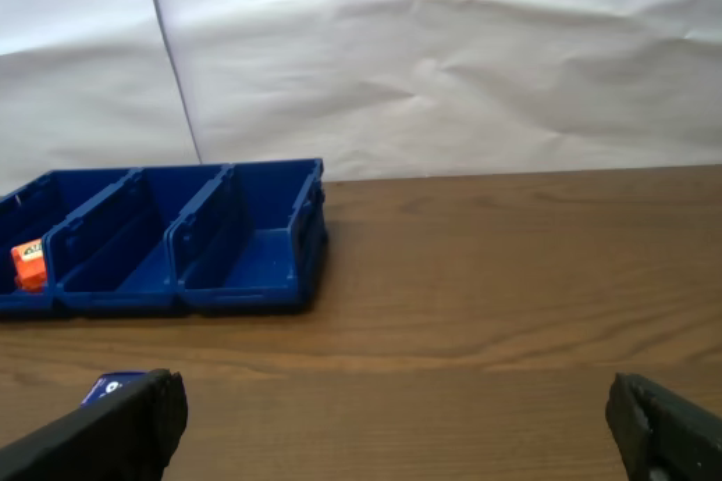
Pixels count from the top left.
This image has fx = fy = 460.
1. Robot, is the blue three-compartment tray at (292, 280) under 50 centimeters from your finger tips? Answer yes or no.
Yes
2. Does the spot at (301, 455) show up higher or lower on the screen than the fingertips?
Lower
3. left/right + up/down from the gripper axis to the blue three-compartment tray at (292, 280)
8.8 centimeters to the left, 12.3 centimeters down
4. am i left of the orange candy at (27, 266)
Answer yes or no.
No
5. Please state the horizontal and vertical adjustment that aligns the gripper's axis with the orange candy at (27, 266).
32.0 centimeters to the left, 13.0 centimeters down
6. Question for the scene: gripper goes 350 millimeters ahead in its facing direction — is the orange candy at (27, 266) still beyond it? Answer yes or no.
No
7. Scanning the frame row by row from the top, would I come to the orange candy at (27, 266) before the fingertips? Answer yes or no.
Yes
